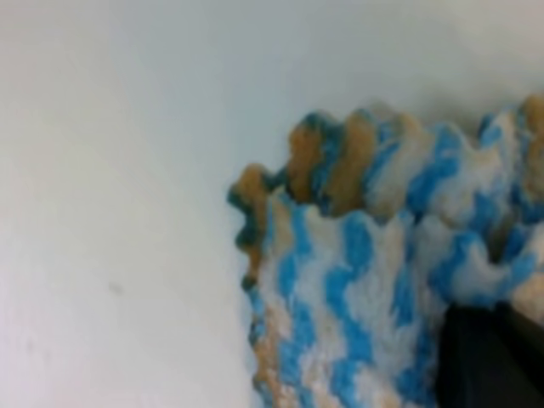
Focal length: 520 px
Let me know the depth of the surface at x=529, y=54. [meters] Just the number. 0.130
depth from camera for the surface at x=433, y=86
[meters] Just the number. 0.134
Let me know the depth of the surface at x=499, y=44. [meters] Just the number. 0.131
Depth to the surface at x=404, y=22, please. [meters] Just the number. 0.133
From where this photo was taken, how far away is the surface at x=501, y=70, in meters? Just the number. 0.132
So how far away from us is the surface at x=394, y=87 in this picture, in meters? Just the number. 0.135
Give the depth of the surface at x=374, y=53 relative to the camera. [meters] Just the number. 0.135
